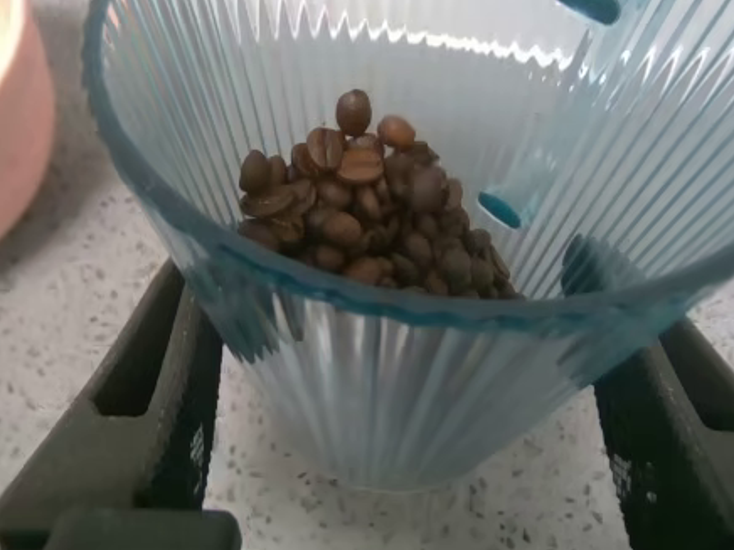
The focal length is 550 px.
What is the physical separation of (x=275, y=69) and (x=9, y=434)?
0.146m

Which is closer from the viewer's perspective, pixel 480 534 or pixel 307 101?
pixel 307 101

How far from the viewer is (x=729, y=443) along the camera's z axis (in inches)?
2.98

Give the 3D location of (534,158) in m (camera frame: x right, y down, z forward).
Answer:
(0.041, -0.029, 0.136)

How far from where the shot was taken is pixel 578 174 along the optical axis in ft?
0.410

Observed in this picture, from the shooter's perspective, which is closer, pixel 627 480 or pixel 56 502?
pixel 56 502

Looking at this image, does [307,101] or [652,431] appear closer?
[652,431]

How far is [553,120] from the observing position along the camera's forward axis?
0.129m

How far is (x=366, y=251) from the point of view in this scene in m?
0.116

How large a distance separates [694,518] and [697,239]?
4.2cm

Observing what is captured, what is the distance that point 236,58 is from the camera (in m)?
0.111

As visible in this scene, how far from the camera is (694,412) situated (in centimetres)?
8.0

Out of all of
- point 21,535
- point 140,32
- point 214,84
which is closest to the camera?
point 21,535

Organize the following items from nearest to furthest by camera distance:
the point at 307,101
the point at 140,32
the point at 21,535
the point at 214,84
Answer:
the point at 21,535 → the point at 140,32 → the point at 214,84 → the point at 307,101

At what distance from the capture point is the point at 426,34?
12.9 centimetres

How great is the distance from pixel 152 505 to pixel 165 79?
6.7cm

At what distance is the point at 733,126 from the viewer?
0.087 m

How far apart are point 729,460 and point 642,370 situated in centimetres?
1.9

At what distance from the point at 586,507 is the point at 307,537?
8.7 cm

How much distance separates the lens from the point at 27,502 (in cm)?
6.5

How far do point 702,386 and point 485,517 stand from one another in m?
0.101

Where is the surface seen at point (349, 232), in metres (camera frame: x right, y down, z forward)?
(-0.004, -0.009, 0.114)

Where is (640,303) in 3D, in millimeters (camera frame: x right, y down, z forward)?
(28, 3, 55)
